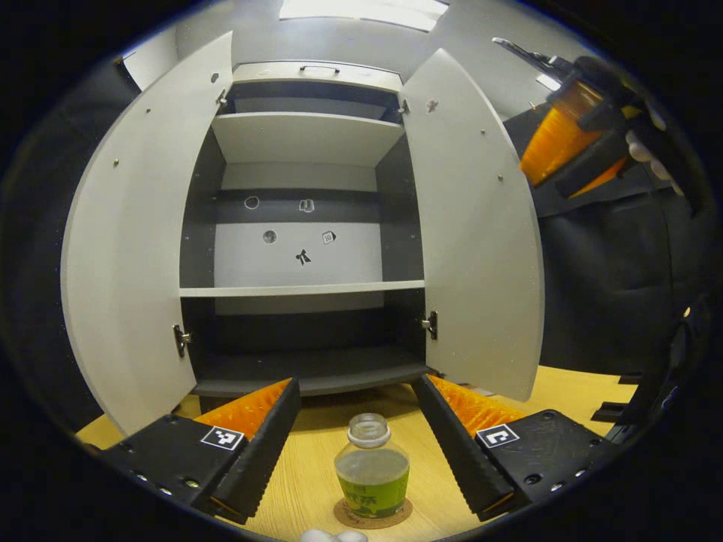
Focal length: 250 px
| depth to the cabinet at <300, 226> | 65.6 centimetres |
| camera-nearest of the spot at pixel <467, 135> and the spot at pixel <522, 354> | the spot at pixel <522, 354> |
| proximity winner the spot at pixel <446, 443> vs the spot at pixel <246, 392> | the spot at pixel <446, 443> |
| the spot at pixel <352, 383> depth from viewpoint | 39.1 centimetres |
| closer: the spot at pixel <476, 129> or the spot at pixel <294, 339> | the spot at pixel <476, 129> |
